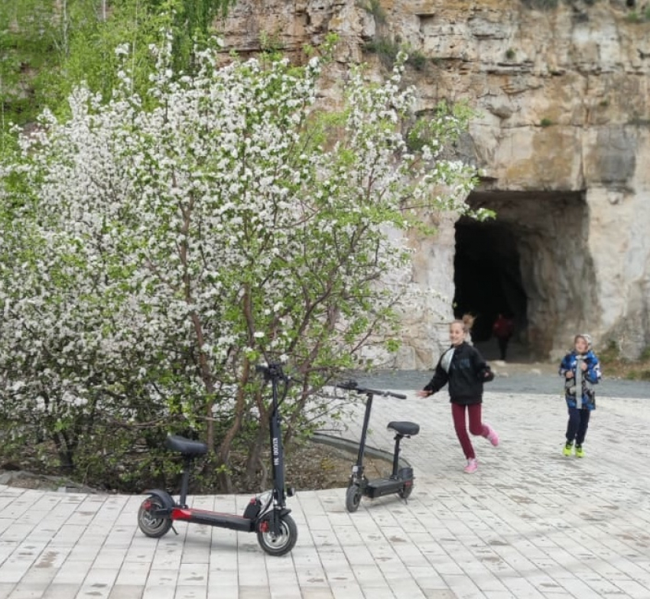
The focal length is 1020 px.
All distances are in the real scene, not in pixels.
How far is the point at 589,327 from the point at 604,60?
7103 millimetres

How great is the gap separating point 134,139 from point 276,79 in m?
1.43

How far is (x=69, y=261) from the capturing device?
915 centimetres

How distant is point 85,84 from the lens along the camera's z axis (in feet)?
41.8

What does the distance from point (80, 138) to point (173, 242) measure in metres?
2.17

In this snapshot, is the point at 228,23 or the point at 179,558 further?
the point at 228,23

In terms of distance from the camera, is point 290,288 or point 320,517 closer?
point 320,517

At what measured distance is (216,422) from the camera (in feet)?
33.4

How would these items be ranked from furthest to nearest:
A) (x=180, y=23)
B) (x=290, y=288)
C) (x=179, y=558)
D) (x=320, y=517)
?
(x=180, y=23) → (x=290, y=288) → (x=320, y=517) → (x=179, y=558)

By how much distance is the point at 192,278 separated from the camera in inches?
370

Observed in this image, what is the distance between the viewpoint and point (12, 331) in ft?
33.8

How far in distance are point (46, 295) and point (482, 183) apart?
18337mm

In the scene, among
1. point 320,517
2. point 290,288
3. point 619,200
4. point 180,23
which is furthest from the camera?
point 619,200

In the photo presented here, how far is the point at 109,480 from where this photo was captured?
35.8 feet

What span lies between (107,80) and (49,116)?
768cm

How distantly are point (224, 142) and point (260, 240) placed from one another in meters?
0.92

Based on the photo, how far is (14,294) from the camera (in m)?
10.3

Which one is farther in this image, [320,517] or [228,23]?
[228,23]

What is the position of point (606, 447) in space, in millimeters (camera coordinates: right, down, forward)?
(3618, 1905, 13070)

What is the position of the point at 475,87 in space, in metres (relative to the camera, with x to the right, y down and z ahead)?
(3.93, -5.54, 26.62)

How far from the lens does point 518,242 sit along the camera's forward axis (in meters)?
31.6

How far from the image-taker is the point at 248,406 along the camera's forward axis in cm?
970

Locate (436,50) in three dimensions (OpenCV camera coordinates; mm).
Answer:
(2883, -6460, 26375)
